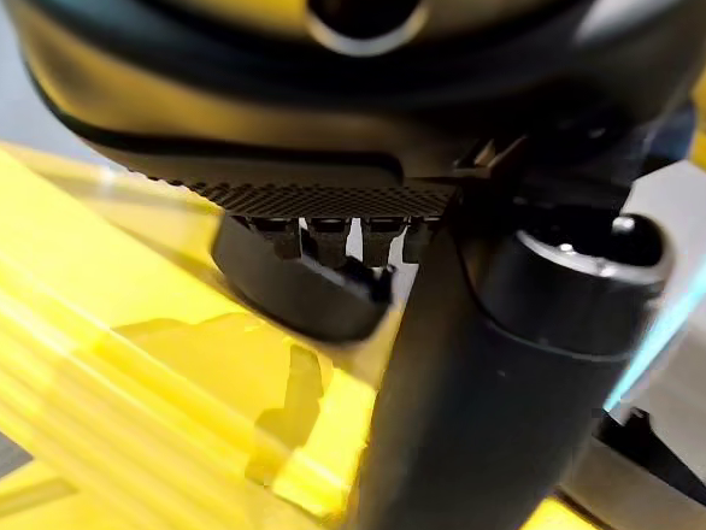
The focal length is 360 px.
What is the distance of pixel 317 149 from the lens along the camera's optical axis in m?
0.056

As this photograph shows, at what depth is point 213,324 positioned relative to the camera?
177mm

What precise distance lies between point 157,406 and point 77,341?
0.037 meters

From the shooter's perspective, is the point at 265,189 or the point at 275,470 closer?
the point at 265,189

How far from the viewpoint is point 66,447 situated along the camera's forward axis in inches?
4.56

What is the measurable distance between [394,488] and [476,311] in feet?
0.131

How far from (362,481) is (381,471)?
0.039 ft

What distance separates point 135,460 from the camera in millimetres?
112

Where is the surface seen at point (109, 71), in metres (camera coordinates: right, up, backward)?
(-0.031, 0.024, -0.048)

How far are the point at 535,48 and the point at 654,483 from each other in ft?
0.720

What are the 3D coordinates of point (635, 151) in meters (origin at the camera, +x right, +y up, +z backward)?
(0.036, 0.015, -0.047)

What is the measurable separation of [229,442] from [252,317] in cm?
10.6

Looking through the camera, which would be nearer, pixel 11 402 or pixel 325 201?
pixel 325 201

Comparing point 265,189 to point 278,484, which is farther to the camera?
point 278,484

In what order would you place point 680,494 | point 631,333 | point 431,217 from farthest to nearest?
point 680,494
point 431,217
point 631,333

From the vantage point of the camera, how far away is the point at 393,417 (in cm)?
6.6

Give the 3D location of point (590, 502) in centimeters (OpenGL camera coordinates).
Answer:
(12.0, -12.0, -17.4)

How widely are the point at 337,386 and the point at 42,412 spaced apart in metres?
0.117

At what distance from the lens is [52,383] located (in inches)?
4.51

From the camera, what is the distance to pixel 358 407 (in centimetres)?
17.1

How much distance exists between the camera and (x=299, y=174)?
0.212 ft

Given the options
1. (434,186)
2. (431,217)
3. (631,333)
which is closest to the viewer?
(631,333)

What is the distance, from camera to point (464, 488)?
5.9 cm
